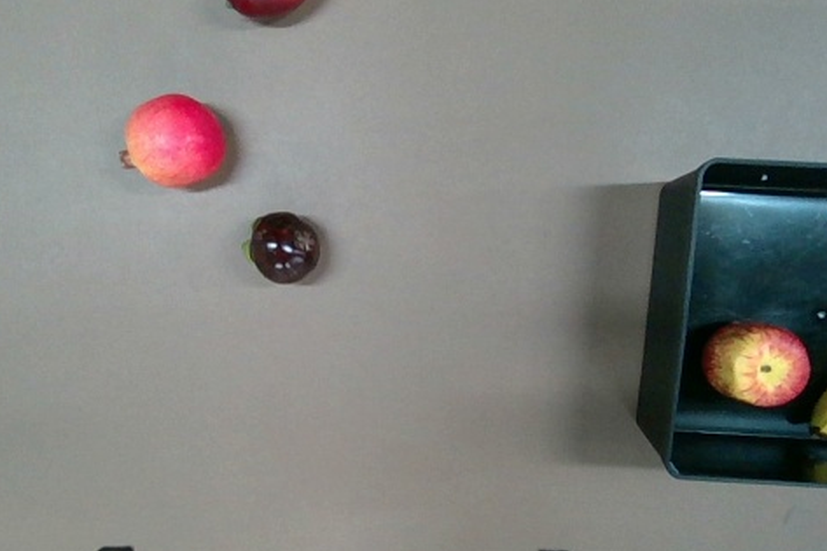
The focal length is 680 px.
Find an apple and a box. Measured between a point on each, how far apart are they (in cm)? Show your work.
Apple: pixel (754, 361), depth ≈ 53.9 cm
Box: pixel (750, 244), depth ≈ 58.8 cm
Difference across the image ≈ 10.3 cm
Depth difference = 58.8 − 53.9 = 4.9 cm
Distance = √(difference across the image² + depth difference²) = √(10.3² + 4.9²) = 11.4 cm
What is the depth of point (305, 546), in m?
0.653
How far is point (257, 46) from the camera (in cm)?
58.9
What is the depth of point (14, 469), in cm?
65.8
